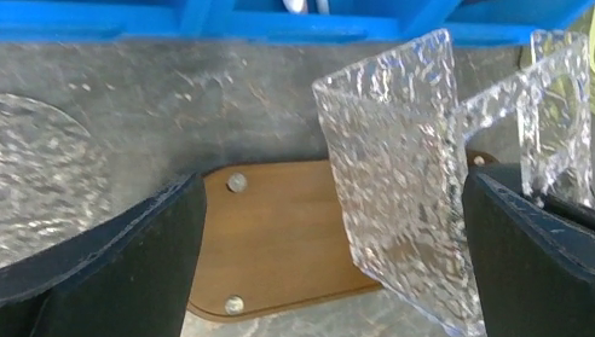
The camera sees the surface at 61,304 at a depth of 7.7 cm.
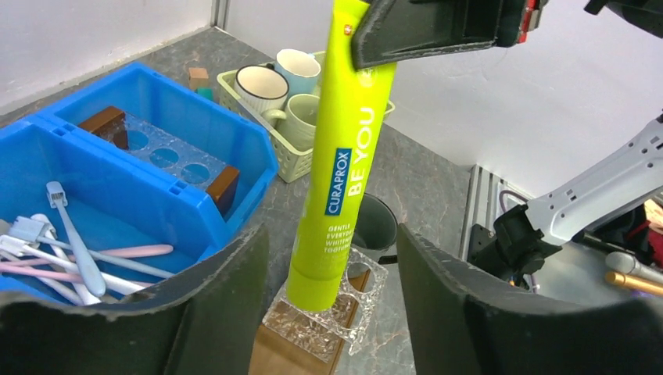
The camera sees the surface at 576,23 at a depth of 58.8 cm.
